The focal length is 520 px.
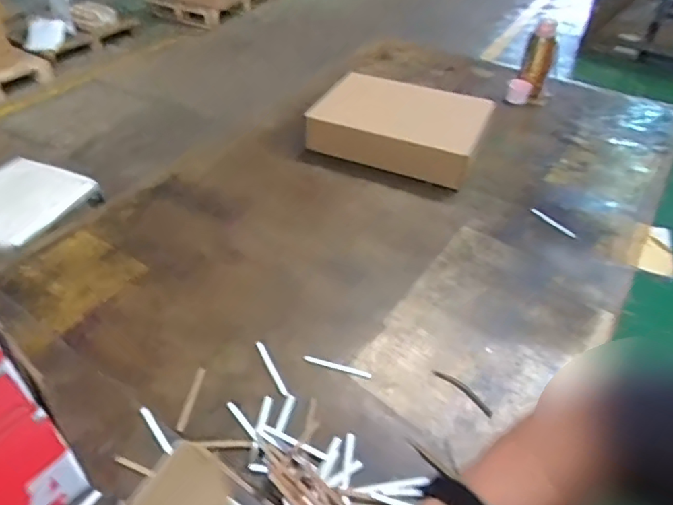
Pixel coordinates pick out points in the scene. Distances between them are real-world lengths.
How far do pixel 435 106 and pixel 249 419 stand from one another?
78.0cm

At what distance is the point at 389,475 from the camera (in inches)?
25.04

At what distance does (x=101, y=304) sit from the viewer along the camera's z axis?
0.789 m

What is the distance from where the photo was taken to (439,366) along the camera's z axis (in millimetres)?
745

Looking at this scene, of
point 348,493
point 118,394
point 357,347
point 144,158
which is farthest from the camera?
point 144,158

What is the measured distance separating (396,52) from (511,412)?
106.9cm

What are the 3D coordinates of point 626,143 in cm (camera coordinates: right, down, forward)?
(64.1, -24.3, 118.8)

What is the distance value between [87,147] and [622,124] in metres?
2.114

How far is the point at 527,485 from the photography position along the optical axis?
0.392 metres

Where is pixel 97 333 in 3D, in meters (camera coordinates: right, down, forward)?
(-0.356, 0.121, 0.751)

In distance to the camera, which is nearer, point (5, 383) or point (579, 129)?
point (5, 383)

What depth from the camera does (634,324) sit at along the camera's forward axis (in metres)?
1.800

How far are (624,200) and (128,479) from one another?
967 mm

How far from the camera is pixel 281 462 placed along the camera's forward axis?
63.2 cm

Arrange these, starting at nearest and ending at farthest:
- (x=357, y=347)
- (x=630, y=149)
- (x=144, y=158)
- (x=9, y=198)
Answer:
1. (x=357, y=347)
2. (x=630, y=149)
3. (x=9, y=198)
4. (x=144, y=158)

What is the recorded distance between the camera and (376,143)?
103.3 centimetres

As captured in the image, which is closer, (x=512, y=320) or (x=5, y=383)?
(x=5, y=383)

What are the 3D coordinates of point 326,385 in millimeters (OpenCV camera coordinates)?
(-15, 181, 717)

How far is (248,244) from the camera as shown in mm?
918

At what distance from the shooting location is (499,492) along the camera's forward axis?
385mm

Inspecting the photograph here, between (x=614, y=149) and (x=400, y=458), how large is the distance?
88.3 cm

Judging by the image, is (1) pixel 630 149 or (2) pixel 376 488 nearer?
(2) pixel 376 488

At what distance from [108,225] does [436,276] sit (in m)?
0.594
